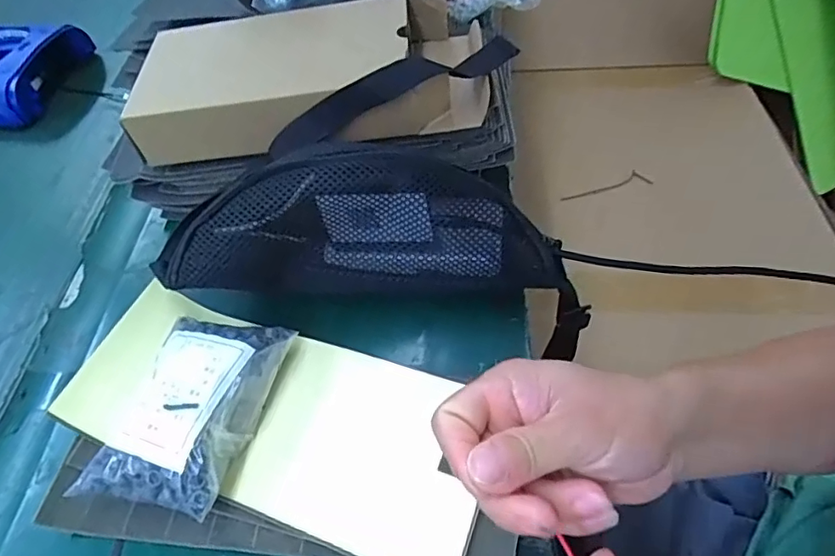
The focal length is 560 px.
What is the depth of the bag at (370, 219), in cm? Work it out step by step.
Opposite edges: (152, 263), (564, 266)
True size ≈ 31.1 cm
Apparent size = sqrt((564 - 152)^2 + (266 - 263)^2) = 412 px
Depth = focal length * true size / apparent size = 560 * 31.1 / 412 = 42.3 cm
